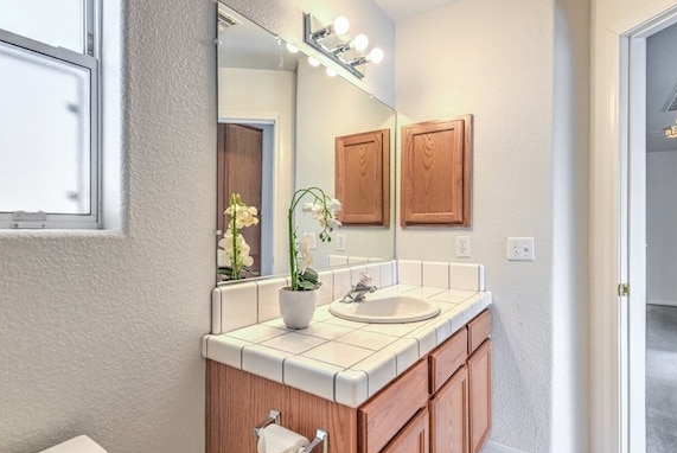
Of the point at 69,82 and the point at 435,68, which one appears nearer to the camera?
the point at 69,82

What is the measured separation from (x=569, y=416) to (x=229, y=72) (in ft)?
6.92

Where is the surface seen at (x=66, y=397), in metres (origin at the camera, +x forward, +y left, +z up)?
(0.78, 0.60, -0.38)

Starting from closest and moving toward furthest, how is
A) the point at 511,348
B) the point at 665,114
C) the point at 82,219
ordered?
the point at 82,219 < the point at 511,348 < the point at 665,114

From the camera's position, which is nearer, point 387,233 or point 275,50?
point 275,50

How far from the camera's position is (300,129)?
1537 mm

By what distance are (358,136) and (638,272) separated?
1414 mm

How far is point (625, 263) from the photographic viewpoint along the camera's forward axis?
1.59m

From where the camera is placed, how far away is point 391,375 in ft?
3.05

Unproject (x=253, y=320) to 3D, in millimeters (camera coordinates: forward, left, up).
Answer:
(1201, 289, -319)

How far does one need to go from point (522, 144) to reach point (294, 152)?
44.1 inches

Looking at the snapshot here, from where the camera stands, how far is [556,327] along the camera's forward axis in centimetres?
171

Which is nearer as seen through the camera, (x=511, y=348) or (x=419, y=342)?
(x=419, y=342)

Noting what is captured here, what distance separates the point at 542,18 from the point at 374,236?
132 centimetres

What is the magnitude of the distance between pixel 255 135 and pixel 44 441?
103cm

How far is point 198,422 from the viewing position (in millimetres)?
1055

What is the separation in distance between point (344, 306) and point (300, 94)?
2.97 feet

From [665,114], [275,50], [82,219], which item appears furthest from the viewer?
[665,114]

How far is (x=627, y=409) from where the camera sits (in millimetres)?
1582

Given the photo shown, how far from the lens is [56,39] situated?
2.97 ft

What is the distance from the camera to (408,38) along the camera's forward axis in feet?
7.05

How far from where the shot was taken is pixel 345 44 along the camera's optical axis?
1.67 m

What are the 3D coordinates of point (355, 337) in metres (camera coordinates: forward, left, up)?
(1.10, -0.05, -0.34)
